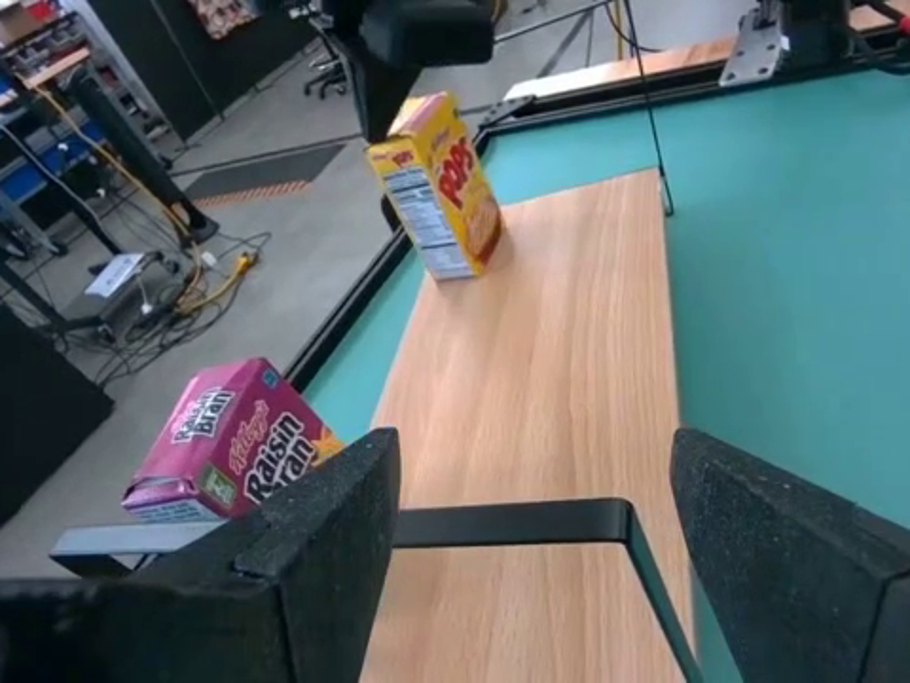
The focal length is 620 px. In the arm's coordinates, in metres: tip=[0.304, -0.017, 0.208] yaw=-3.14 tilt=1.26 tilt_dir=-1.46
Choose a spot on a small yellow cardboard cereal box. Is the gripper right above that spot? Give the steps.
Small yellow cardboard cereal box: at (440, 183)
Spot straight below the gripper: below the picture
Error right in the picture: about -0.071 m
Error up in the picture: about 0.341 m
Picture right, in the arm's axes = (cos(yaw), sin(yaw)) = (cos(-3.14), sin(-3.14)) = (-1.000, -0.002)
Picture up, in the arm's axes = (-sin(yaw), cos(yaw)) = (0.002, -1.000)
Move = error right * picture right + error up * picture up = -0.071 * (-1.000, -0.002) + 0.341 * (0.002, -1.000) = (0.072, -0.341) m
New position = tip + move = (0.304, -0.017) + (0.072, -0.341) = (0.376, -0.358) m
Length of the move = sqrt(0.072^2 + (-0.341)^2) = 0.349 m
Lined up (within 0.02 m)? 0.349 >= 0.02, so no
